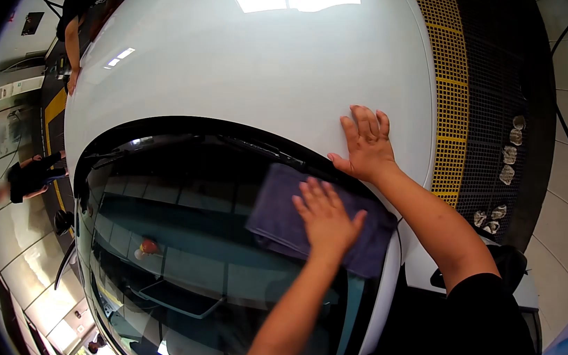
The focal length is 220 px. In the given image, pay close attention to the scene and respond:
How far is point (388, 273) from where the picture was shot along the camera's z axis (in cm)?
43.0

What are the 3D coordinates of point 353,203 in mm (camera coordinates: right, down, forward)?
(147, 56, 440)

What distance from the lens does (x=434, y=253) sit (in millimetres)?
253

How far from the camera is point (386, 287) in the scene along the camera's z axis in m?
0.423

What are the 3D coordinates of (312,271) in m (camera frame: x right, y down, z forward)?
(0.051, 0.171, 0.365)

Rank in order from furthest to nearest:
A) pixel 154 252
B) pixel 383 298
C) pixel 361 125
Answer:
pixel 154 252, pixel 383 298, pixel 361 125

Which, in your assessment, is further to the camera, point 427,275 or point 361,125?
point 427,275

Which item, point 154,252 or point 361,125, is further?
point 154,252

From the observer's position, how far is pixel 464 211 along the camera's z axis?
120.1 centimetres

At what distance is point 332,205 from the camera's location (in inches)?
17.11

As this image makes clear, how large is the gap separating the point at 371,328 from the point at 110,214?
133.5 cm

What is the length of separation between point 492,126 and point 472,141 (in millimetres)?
216

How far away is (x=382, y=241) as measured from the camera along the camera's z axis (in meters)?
0.430

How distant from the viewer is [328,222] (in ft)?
1.375

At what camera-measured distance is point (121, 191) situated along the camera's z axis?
1.038m

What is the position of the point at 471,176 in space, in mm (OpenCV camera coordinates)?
(1340, -8, 1112)

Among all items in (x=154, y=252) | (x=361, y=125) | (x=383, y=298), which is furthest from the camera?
(x=154, y=252)

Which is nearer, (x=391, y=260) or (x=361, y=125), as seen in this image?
(x=361, y=125)

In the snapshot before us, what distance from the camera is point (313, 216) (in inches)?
16.83

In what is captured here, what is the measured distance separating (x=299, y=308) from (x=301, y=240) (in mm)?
156

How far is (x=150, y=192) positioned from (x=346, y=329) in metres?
1.213

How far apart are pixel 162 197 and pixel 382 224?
3.856ft

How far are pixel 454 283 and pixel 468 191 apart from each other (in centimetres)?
148.3
